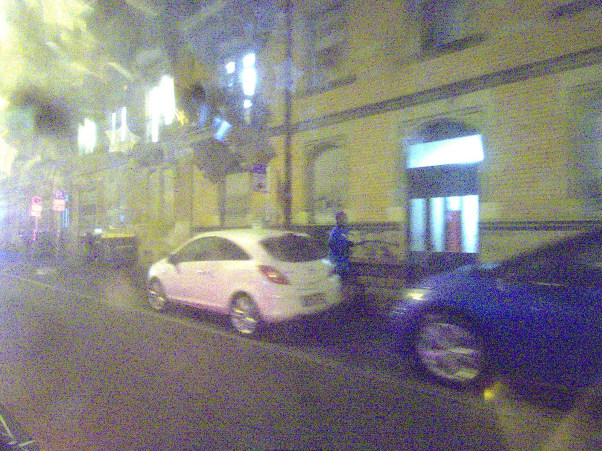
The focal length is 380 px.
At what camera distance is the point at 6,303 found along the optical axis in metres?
7.89

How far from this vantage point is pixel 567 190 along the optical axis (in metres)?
6.18

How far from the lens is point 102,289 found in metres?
9.49

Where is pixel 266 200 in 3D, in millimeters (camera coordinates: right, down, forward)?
(-940, -671, 10321)

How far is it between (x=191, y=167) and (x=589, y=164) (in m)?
10.8

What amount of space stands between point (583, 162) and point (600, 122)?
0.69 m

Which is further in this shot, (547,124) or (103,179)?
(103,179)

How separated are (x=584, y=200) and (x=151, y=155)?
13418 millimetres

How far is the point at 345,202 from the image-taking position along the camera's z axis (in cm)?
920

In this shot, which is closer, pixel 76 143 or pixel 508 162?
pixel 508 162

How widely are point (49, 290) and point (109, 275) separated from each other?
128 inches

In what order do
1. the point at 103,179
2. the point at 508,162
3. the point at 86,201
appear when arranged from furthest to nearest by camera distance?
the point at 86,201 → the point at 103,179 → the point at 508,162

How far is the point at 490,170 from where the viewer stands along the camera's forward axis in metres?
6.92

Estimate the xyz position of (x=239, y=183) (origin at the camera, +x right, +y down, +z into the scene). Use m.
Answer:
(-1.91, -1.26, 11.54)

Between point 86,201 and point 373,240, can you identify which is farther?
point 86,201

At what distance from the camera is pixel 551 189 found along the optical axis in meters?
6.33

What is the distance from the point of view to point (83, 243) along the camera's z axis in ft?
65.6

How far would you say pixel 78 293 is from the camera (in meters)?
8.98

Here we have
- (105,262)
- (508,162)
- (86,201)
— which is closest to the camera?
(508,162)

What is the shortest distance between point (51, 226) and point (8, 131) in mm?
9414

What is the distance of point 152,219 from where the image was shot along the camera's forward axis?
14.9 m

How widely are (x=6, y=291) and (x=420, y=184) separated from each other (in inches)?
413

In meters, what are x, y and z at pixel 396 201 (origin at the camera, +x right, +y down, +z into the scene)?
(2.04, -0.51, 8.13)
